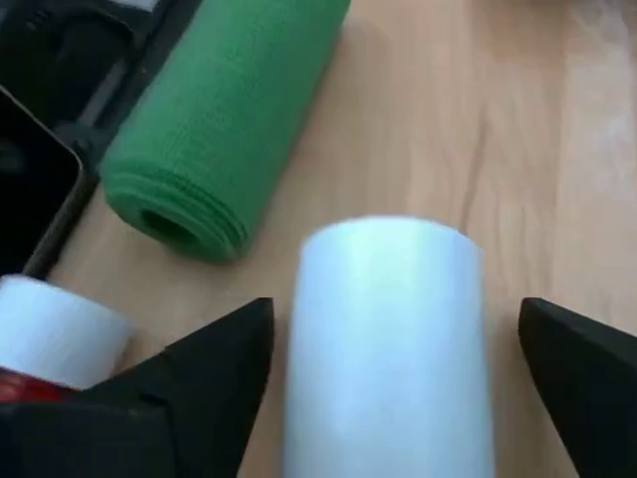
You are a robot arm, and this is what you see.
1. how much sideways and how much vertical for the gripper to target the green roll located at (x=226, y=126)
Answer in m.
left: 0.041 and up: 0.046
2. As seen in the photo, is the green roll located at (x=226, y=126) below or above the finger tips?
above
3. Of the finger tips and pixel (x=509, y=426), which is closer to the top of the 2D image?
the finger tips
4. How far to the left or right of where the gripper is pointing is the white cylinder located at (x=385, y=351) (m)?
left: 0.005
